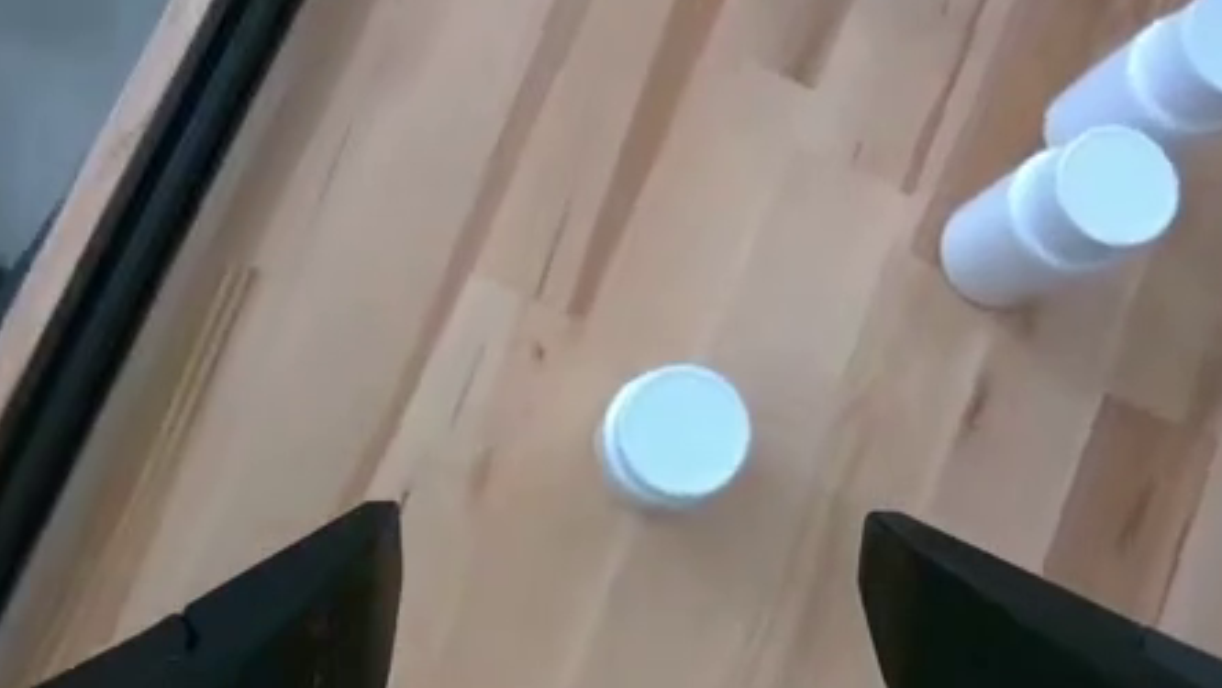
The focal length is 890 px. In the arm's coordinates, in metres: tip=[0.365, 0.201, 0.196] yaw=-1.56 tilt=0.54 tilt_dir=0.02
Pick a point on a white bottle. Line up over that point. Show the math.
White bottle: at (1209, 61)
Going straight down, the gripper lands at: (603, 569)
Error right in the image ≈ 0.175 m
Error up in the image ≈ 0.141 m
Image right, in the arm's axes = (cos(yaw), sin(yaw)) = (cos(-1.56), sin(-1.56)) = (0.011, -1.000)
Image up, in the arm's axes = (-sin(yaw), cos(yaw)) = (1.000, 0.011)
Move = error right × image right + error up × image up = 0.175 × (0.011, -1.000) + 0.141 × (1.000, 0.011) = (0.143, -0.173) m
New position = tip + move = (0.365, 0.201) + (0.143, -0.173) = (0.508, 0.028) m
Length of the move = √(0.143² + (-0.173)²) = 0.224 m
Already lined up (within 0.02 m)? 0.224 ≥ 0.02, so no
